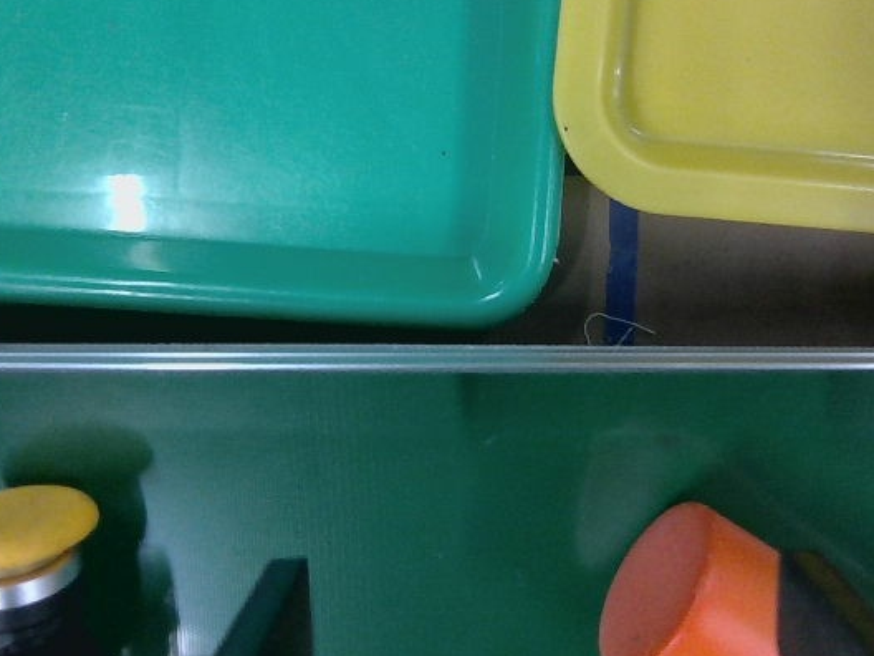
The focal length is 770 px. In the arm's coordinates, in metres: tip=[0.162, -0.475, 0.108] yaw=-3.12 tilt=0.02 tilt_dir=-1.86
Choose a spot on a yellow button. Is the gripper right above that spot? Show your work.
Yellow button: pixel (9, 532)
Where the gripper would land: (527, 501)
Error right in the picture ≈ -0.128 m
Error up in the picture ≈ 0.001 m
Picture right, in the arm's axes = (cos(yaw), sin(yaw)) = (cos(-3.12), sin(-3.12)) = (-1.000, -0.022)
Picture up, in the arm's axes = (-sin(yaw), cos(yaw)) = (0.022, -1.000)
Move = error right × picture right + error up × picture up = -0.128 × (-1.000, -0.022) + 0.001 × (0.022, -1.000) = (0.128, 0.002) m
Target = tip + move = (0.162, -0.475) + (0.128, 0.002) = (0.290, -0.473) m
Length of the move = √(0.128² + 0.002²) = 0.128 m
Lined up (within 0.02 m)? 0.128 ≥ 0.02, so no
